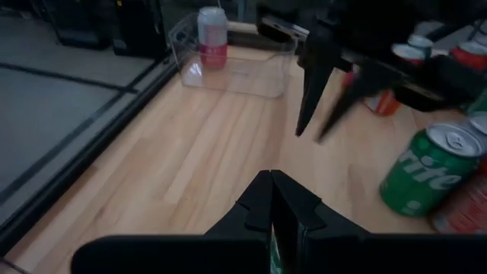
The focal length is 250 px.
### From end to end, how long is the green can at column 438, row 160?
127 mm

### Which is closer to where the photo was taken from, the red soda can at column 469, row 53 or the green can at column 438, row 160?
The green can

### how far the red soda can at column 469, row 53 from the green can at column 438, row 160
338 mm

